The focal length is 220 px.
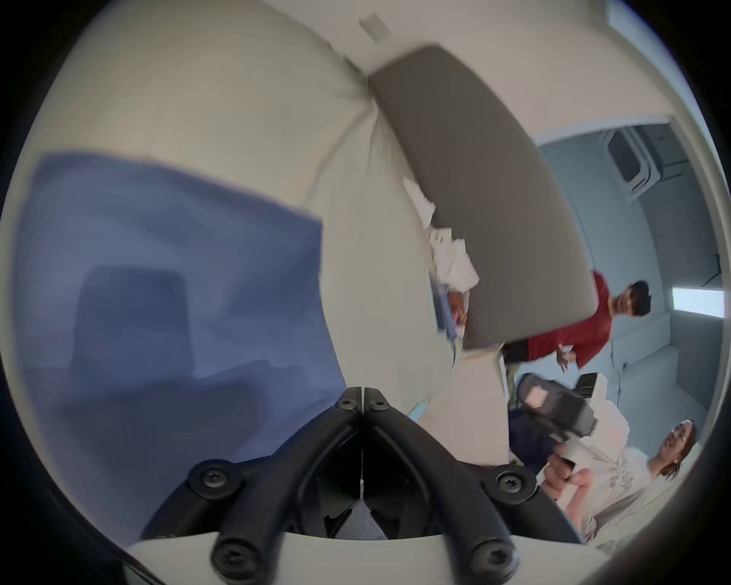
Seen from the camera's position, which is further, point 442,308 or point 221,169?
point 442,308

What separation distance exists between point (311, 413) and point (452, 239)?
2.263 feet

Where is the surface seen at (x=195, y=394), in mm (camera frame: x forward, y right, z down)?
(92, -99, 59)

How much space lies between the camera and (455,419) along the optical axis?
1.880 feet

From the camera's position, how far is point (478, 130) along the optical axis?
581 mm

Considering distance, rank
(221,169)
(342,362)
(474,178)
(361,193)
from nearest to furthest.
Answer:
(221,169)
(342,362)
(361,193)
(474,178)

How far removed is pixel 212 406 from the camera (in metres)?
0.10

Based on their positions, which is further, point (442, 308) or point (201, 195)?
point (442, 308)

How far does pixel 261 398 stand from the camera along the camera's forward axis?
0.12m

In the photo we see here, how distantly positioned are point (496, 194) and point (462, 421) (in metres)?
0.75

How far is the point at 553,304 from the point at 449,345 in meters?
0.38

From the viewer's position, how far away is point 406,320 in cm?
35.2

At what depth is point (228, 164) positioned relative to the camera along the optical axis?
0.14 metres

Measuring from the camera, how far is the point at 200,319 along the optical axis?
0.331 ft

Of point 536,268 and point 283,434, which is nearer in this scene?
point 283,434

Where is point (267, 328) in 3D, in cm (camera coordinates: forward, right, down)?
(14.4, -7.0, 2.5)

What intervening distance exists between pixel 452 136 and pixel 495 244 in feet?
1.48

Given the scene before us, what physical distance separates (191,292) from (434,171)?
83.4 cm

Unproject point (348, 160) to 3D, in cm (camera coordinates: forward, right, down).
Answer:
(33.2, -3.0, -23.1)

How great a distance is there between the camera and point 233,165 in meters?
0.15

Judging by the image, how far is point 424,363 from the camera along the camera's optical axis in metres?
0.38

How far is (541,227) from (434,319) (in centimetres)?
47.9

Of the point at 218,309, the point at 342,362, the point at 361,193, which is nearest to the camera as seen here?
the point at 218,309
